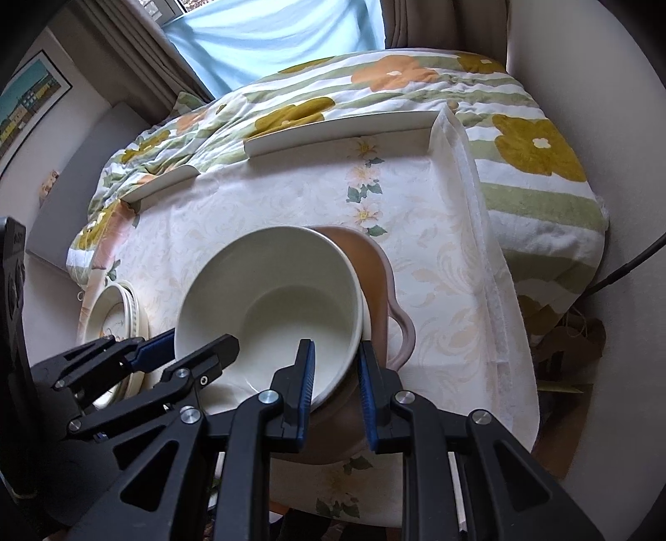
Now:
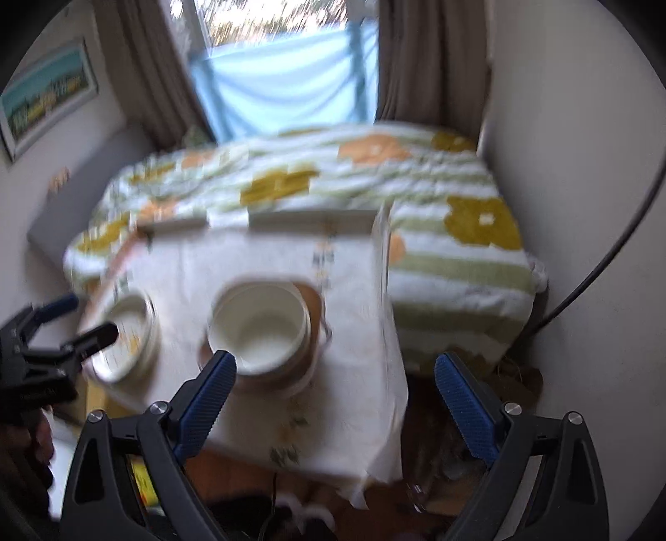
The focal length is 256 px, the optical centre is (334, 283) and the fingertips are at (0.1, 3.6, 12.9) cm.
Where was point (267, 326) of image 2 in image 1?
[289, 311]
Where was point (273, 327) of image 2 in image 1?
[300, 312]
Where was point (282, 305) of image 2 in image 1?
[311, 269]
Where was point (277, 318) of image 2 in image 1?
[306, 295]
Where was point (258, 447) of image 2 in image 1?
[298, 496]
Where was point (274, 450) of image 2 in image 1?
[322, 503]
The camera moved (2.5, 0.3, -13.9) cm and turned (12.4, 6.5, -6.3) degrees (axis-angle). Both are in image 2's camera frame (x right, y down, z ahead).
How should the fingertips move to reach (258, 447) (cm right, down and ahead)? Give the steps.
In image 1: (298, 496)
Lens distortion: too large to triangulate
Estimated depth: about 24.2 cm
Right of the camera: about -8.8 cm
Down from the camera: about 18.9 cm
Offset = (right, down, depth) - fingertips = (-8.8, 18.9, 24.2) - (0.1, 3.6, 12.9) = (-8.9, 15.3, 11.3) cm
Between the fingers? no
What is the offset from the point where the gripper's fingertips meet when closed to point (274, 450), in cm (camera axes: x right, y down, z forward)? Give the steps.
In image 1: (322, 503)
Lens distortion: too large to triangulate
Estimated depth: about 23.9 cm
Right of the camera: about -6.8 cm
Down from the camera: about 18.9 cm
Offset = (right, down, depth) - fingertips = (-6.8, 18.9, 23.9) - (0.1, 3.6, 12.9) = (-6.9, 15.3, 11.0) cm
Between the fingers? no
